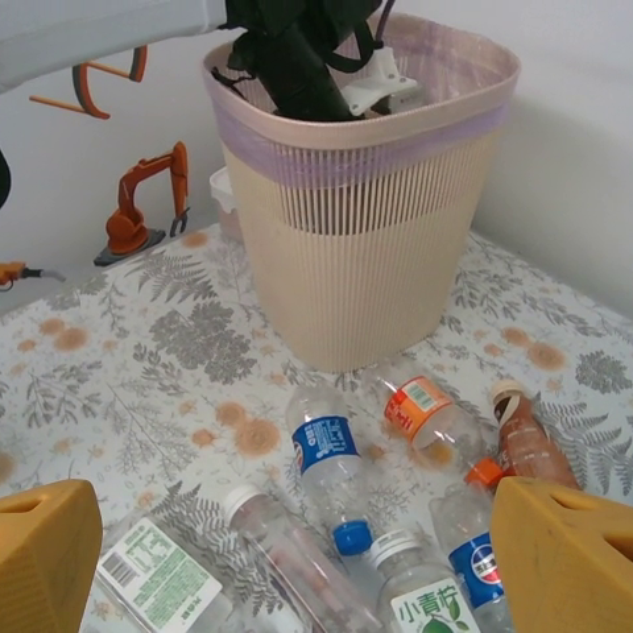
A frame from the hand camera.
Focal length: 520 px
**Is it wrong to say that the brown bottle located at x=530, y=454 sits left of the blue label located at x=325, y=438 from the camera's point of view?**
yes

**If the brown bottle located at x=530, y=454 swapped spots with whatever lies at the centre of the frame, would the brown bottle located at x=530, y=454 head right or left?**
left

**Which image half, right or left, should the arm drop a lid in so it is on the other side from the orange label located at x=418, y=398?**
left

